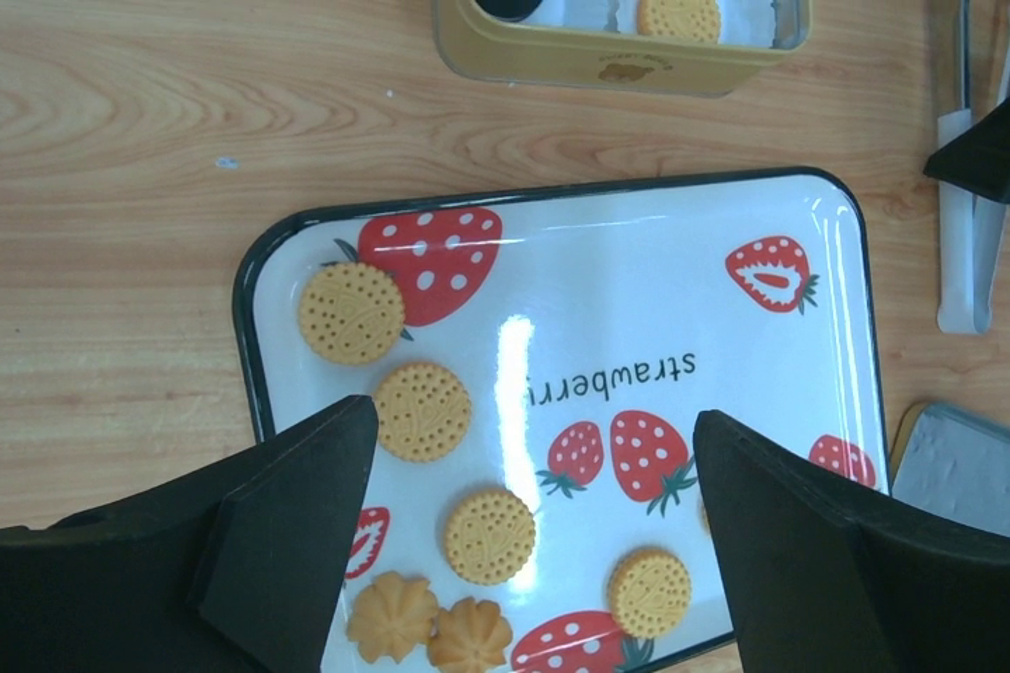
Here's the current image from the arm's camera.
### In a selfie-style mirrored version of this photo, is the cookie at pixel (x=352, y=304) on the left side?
no

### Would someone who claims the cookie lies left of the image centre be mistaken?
no

